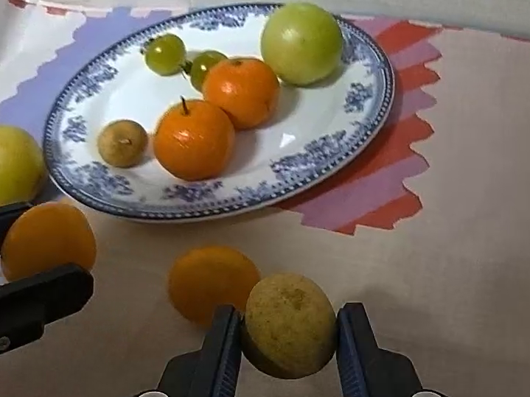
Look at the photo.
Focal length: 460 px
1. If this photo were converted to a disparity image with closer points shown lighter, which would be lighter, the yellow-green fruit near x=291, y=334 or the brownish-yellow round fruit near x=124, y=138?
the yellow-green fruit
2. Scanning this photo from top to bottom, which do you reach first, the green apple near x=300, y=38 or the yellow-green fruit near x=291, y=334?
the green apple
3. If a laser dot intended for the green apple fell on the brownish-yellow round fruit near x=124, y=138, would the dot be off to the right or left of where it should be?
left
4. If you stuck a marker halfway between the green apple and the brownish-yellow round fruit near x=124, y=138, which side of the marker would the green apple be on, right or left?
right
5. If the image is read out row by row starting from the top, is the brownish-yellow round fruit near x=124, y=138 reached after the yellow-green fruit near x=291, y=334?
no
